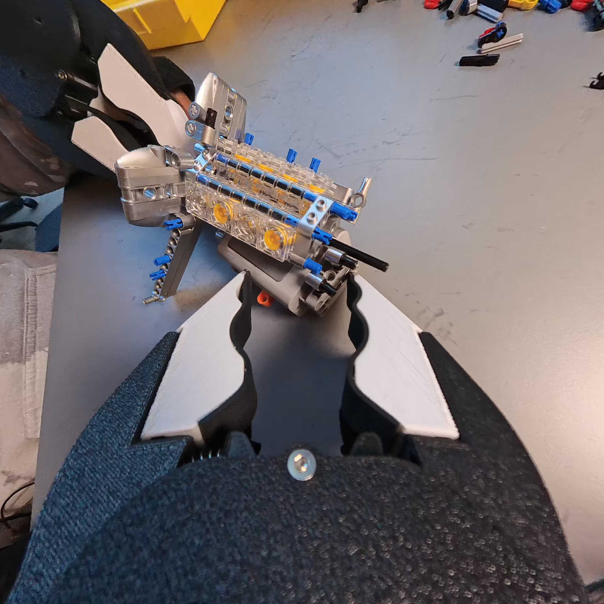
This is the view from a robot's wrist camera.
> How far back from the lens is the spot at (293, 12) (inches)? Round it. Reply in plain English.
Relative to the camera, the spot at (293, 12) sits at a depth of 11 in.
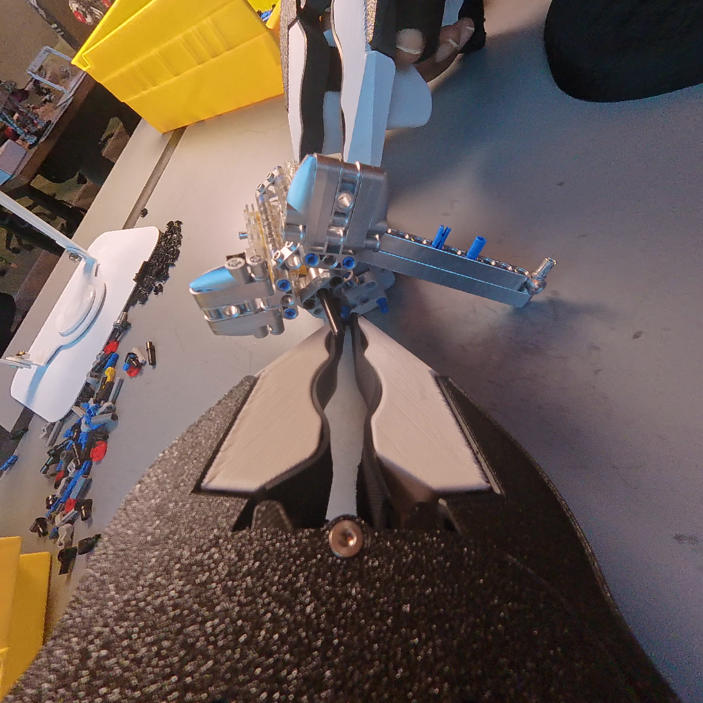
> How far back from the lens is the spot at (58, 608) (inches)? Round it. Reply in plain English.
Relative to the camera, the spot at (58, 608) sits at a depth of 8 in.
